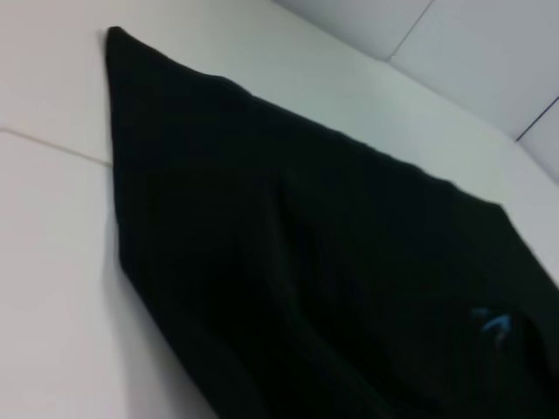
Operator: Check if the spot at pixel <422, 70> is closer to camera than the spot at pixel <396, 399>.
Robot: Nope.
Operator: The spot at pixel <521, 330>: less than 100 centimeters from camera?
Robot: Yep.
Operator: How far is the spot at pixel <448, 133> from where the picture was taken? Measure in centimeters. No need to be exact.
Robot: 85
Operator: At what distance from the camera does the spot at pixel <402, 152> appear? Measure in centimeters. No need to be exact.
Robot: 65
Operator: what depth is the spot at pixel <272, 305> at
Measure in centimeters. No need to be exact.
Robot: 29
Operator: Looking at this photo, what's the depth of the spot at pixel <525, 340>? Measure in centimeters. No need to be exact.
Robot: 45
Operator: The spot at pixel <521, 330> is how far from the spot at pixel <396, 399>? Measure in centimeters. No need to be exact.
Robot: 21
